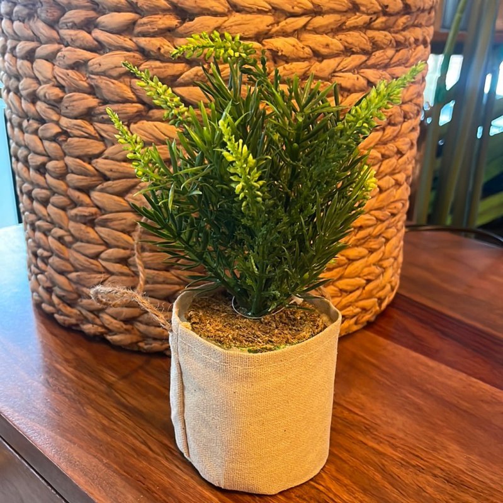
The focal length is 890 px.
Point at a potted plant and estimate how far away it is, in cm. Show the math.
Location: (253, 255)
Opposite edges: (253, 48), (253, 491)
Span in the image = 491 − 48 = 443 px
True span ≈ 24.9 cm
Depth = focal length × true span / span in the image = 890 × 24.9 / 443 = 50.0 cm
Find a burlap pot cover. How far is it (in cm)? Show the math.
Location: (252, 406)
Opposite edges: (171, 370), (328, 438)
Span in the image = √((328 − 171)² + (438 − 370)²) = 171 px
True span ≈ 9.8 cm
Depth = focal length × true span / span in the image = 890 × 9.8 / 171 = 51.0 cm
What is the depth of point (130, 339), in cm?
63.6
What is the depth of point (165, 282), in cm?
60.0
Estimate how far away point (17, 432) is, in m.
0.560
